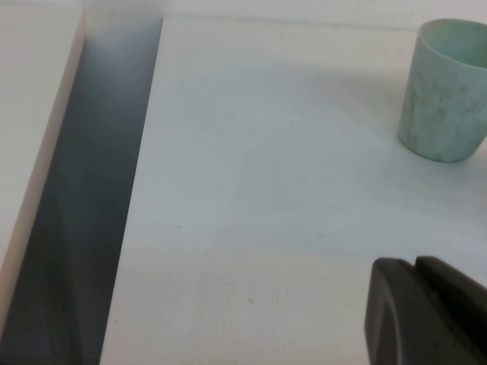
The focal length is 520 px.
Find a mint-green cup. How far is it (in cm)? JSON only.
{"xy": [444, 120], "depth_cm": 38.4}
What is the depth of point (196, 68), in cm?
50.0
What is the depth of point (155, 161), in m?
0.386
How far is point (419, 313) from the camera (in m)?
0.085
